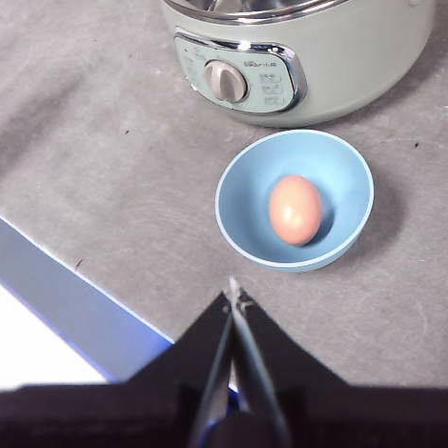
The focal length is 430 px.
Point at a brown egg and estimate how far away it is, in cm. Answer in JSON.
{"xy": [294, 208], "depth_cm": 34.0}
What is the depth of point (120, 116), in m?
0.498
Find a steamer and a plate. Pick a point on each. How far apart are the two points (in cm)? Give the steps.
Steamer: pixel (303, 57), depth ~ 32.8 cm
Plate: pixel (251, 230), depth ~ 36.0 cm
Offset across the image ~ 13.8 cm
Depth offset = 36.0 - 32.8 = 3.2 cm
Distance = sqrt(offset across the image**2 + depth offset**2) = sqrt(13.8**2 + 3.2**2) = 14.2 cm
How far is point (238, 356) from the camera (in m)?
0.111
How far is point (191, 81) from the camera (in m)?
0.412
